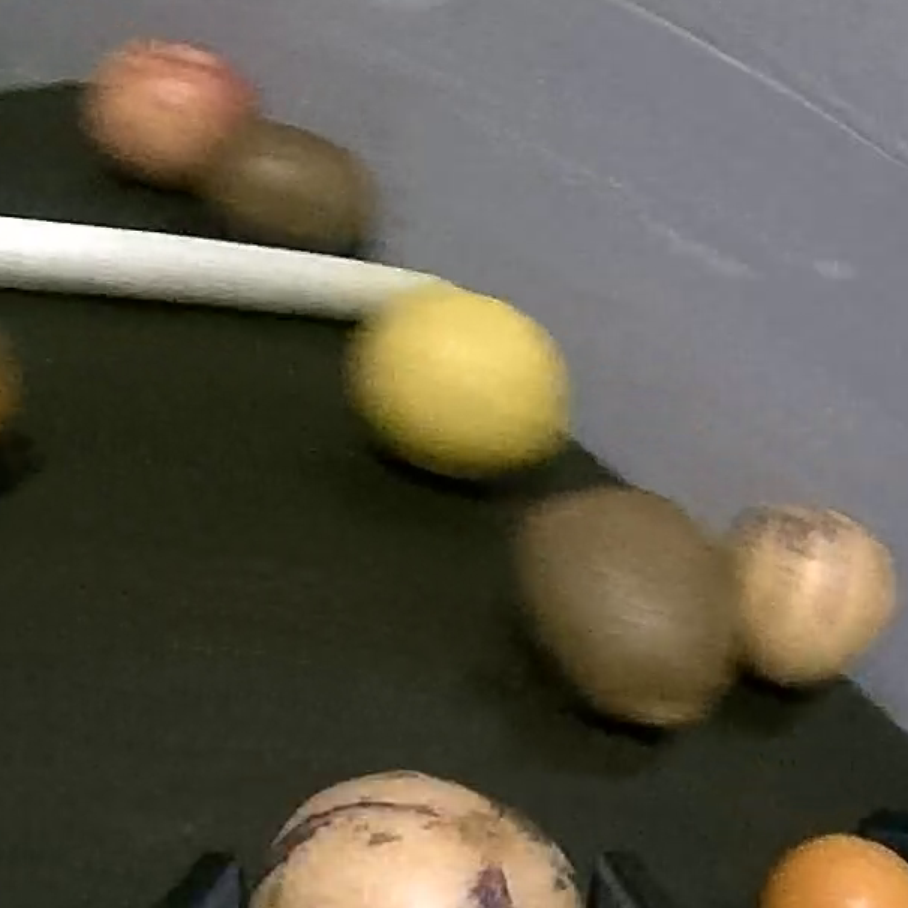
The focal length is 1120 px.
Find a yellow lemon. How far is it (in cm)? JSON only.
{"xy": [459, 381], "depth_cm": 31.2}
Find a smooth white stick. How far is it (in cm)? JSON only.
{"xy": [60, 255], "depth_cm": 33.8}
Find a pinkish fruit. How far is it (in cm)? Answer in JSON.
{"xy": [167, 108], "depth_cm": 39.1}
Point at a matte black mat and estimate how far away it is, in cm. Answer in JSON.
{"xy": [183, 592], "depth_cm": 28.2}
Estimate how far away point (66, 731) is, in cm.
24.3
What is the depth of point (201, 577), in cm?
28.7
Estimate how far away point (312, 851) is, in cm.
15.1
